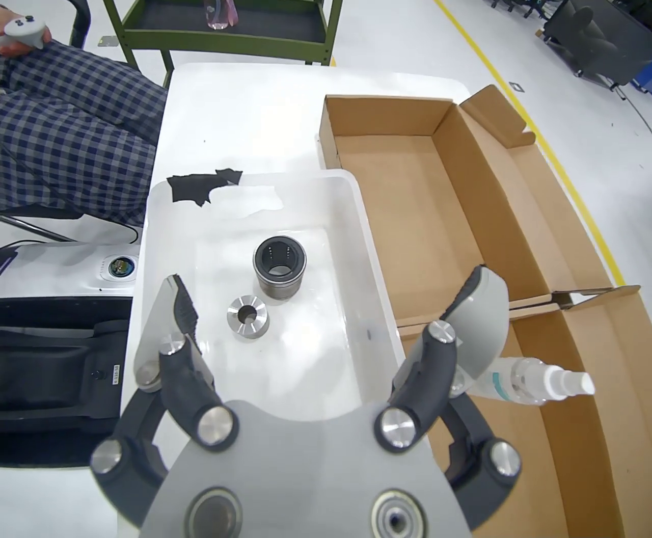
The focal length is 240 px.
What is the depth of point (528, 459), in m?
0.248
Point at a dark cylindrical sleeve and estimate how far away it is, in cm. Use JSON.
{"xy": [280, 264], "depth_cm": 26.4}
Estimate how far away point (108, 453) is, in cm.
6.2
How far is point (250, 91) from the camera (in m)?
0.412
